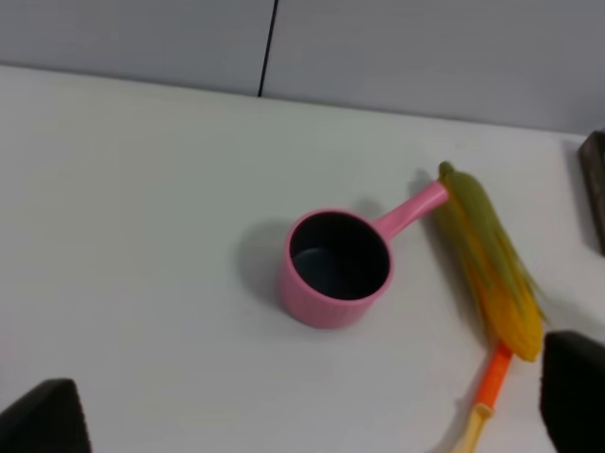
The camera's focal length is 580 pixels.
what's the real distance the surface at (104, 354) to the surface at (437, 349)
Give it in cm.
25.4 centimeters
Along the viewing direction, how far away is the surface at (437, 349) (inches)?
18.5 inches
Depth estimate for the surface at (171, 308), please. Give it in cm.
43.4 centimeters
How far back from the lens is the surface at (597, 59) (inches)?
23.0 inches
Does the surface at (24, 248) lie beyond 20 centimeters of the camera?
yep
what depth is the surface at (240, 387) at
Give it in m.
0.412 meters
